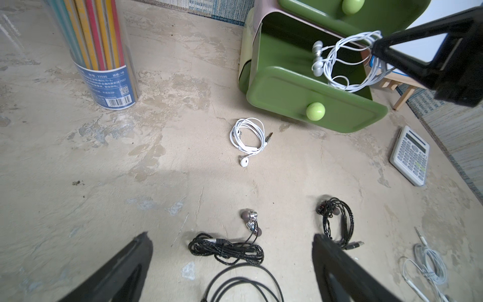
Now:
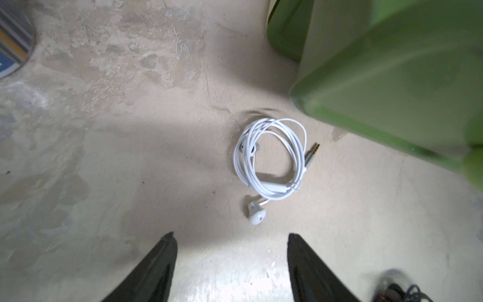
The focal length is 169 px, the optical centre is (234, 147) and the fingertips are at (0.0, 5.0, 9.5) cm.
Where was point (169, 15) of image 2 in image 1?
[193, 81]
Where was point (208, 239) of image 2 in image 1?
[222, 174]
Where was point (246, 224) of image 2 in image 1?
[240, 168]
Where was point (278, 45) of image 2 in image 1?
[243, 90]
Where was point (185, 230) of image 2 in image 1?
[210, 169]
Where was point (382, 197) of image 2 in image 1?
[312, 159]
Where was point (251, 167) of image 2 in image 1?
[239, 138]
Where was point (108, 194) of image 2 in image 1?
[174, 152]
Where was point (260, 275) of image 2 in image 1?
[250, 192]
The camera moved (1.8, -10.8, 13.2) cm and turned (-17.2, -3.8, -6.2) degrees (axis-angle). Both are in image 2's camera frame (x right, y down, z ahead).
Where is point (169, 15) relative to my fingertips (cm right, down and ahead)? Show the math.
Match in image 1: (193, 81)
Lens distortion: small
With the camera's turn undone = (193, 81) rotated by (17.2, 3.8, 6.2) degrees = (210, 9)
Disparity in x = 210 - 169 = 41 px
Pixels from centre = 210 - 234 = -24 px
Depth = (focal length · move right - pixels from centre · move ahead) / disparity = (169 · 1.8 - (-24) · 13.2) / 41 = (304.2 - (-316.8)) / 41 = 621 / 41 = 15.1 cm
Right of the camera ≈ -5.7 cm
Down from the camera ≈ -11.0 cm
From the fingertips = (right, down, depth) - fingertips = (-5.7, -11.0, 15.1) - (0.0, 5.0, 9.5) = (-5.7, -16.0, 5.6) cm
Is that point where the fingertips would close? no
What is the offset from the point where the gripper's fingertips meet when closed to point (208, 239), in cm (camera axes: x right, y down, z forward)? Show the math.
Match in image 1: (222, 174)
Lens distortion: small
With the camera's turn undone = (222, 174) rotated by (17.2, 3.8, 6.2) degrees = (233, 122)
Disparity in y = 122 - 239 = -117 px
Pixels from centre = 122 - 147 = -25 px
Depth = (focal length · move down - pixels from centre · move ahead) / disparity = (169 · (-10.8) - (-25) · 13.2) / (-117) = (-1825.2 - (-330)) / (-117) = -1495.2 / (-117) = 12.8 cm
Right of the camera ≈ -1.9 cm
Down from the camera ≈ 6.6 cm
From the fingertips = (right, down, depth) - fingertips = (-1.9, 6.6, 12.8) - (0.0, 5.0, 9.5) = (-1.9, 1.6, 3.3) cm
Is that point where the fingertips would close? no
